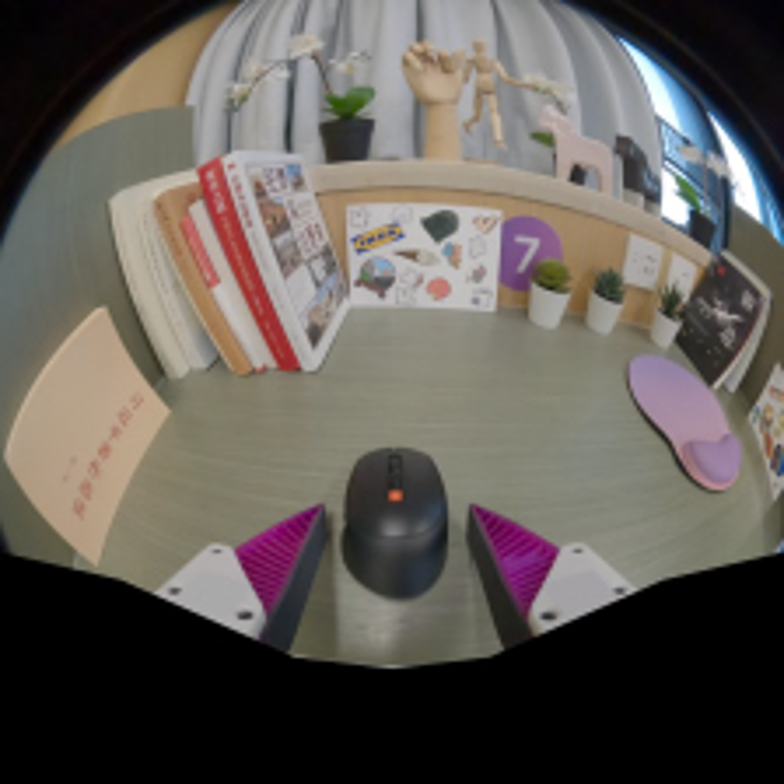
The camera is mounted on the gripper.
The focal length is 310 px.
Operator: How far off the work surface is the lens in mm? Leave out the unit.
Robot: 201
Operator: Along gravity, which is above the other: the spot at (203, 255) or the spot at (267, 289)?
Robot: spot at (203, 255)
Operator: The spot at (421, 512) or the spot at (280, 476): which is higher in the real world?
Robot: spot at (421, 512)
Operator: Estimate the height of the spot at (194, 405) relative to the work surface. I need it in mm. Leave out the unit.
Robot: 0
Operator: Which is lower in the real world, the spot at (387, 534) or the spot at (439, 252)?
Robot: spot at (387, 534)
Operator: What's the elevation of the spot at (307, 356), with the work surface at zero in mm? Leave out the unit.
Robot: 23
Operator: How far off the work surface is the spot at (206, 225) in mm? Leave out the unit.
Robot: 179
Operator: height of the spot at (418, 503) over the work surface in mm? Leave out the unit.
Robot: 44
